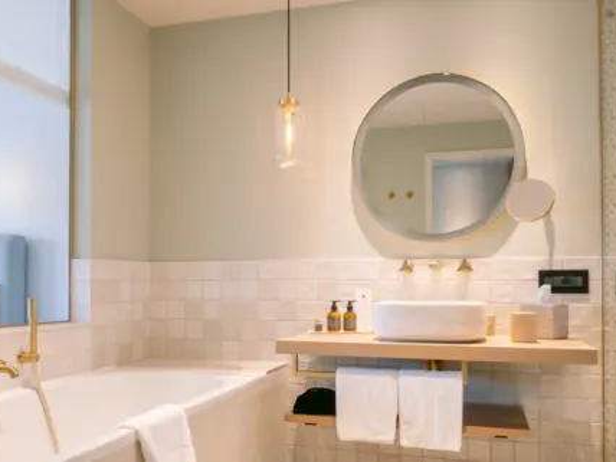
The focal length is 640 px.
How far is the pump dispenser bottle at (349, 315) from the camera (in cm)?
287.7
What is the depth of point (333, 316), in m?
2.871
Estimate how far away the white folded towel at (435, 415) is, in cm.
247.1
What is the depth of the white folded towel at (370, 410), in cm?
255.9
